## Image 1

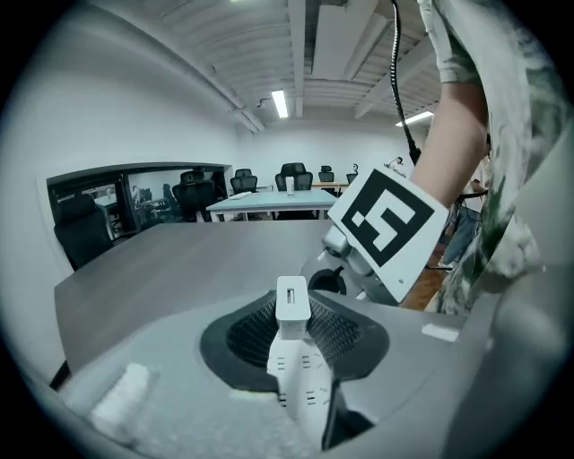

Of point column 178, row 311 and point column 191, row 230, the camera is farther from point column 191, row 230.
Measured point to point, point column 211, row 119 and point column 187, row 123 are 68cm apart.
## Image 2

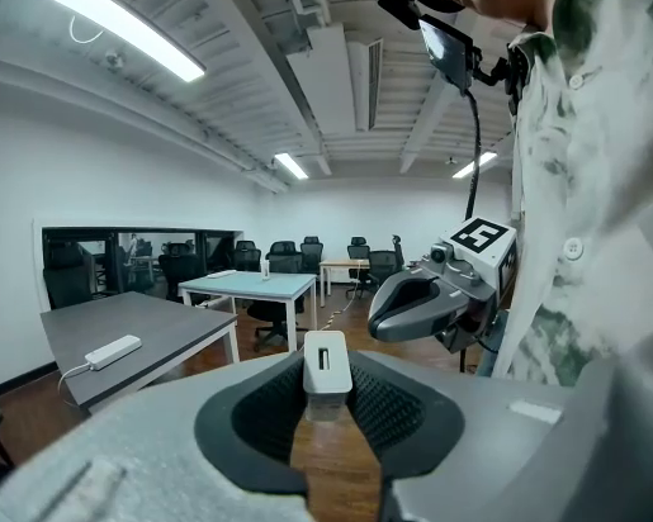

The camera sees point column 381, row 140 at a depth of 279cm.
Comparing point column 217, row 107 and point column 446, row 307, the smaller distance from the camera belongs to point column 446, row 307.
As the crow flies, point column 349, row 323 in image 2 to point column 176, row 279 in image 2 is 209cm.
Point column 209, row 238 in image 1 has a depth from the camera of 49cm.
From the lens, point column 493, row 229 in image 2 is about 17cm away.
